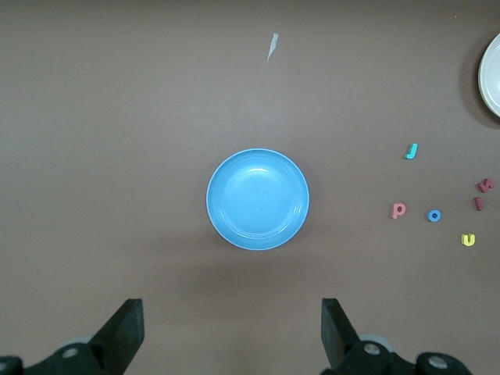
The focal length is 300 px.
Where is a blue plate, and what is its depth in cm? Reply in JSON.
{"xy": [258, 191], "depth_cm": 59.9}
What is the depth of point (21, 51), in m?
0.56
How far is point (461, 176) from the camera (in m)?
0.62
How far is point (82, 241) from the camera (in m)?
0.60
